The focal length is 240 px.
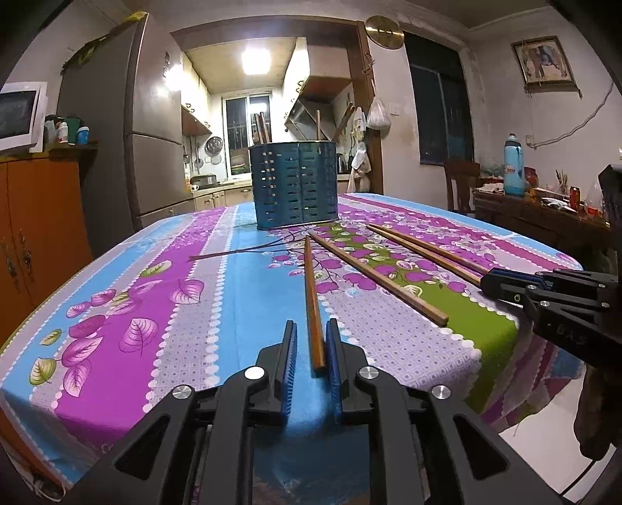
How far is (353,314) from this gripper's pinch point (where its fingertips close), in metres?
0.04

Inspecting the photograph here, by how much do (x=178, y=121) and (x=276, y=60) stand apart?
194.5cm

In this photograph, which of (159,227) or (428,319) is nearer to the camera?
(428,319)

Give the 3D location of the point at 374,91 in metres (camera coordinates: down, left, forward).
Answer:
(-1.232, -0.462, 1.332)

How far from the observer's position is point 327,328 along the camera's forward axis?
0.12m

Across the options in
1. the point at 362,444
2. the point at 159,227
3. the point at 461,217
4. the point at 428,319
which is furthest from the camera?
the point at 159,227

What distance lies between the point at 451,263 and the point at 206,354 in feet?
0.75

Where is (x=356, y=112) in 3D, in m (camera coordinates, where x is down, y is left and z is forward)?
(-1.143, -0.352, 1.519)

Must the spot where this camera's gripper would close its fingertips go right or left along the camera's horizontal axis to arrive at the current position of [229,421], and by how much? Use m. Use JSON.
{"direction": "left", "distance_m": 0.022}

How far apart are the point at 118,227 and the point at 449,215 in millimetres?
1137

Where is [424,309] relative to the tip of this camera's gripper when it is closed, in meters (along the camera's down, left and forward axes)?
(-0.005, -0.075, 0.012)

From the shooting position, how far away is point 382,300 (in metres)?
0.16

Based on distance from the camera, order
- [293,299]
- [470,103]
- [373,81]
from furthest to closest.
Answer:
1. [470,103]
2. [373,81]
3. [293,299]

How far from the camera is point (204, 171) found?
3165mm

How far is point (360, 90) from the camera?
4.742 feet

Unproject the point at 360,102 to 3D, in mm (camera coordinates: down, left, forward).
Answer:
(-1231, -388, 1491)

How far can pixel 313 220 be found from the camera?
1.299 feet

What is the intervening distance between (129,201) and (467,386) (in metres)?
1.07

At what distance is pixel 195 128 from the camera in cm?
248.2

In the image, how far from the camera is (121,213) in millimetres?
738

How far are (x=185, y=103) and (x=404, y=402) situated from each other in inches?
101.02

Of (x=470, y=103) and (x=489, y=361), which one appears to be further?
(x=470, y=103)

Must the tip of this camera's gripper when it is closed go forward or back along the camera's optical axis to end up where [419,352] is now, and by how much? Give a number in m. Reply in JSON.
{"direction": "back", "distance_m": 0.020}

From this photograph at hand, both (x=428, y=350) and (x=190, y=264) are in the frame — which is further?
(x=190, y=264)

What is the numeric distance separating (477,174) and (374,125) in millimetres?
1073

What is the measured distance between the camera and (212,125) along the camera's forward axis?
2.95 meters

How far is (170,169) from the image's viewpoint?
1005 mm
